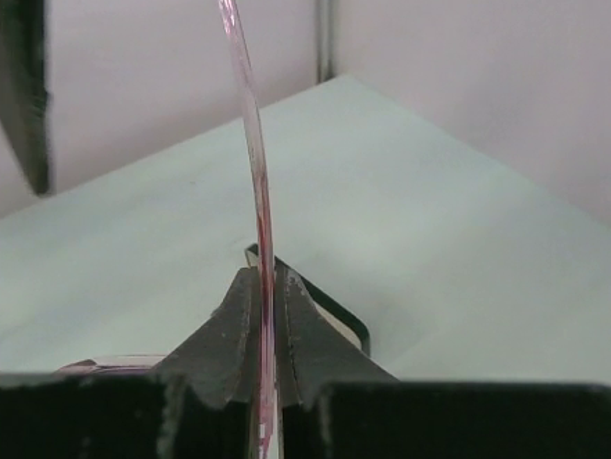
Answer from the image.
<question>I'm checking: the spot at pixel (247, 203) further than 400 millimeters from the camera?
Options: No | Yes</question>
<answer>Yes</answer>
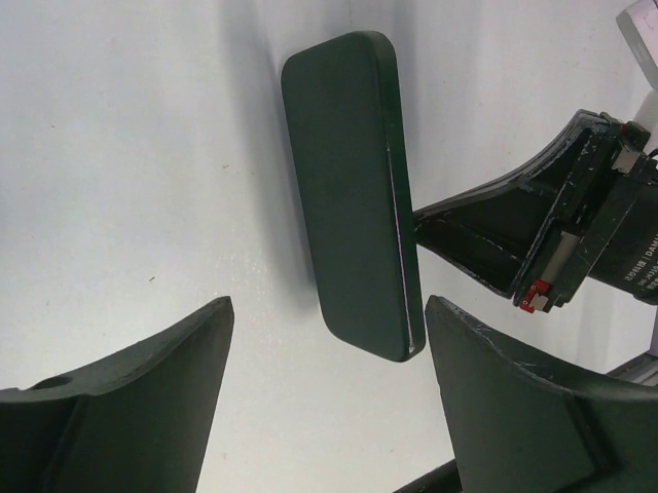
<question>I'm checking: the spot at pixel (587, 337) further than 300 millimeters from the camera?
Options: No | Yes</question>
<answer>Yes</answer>
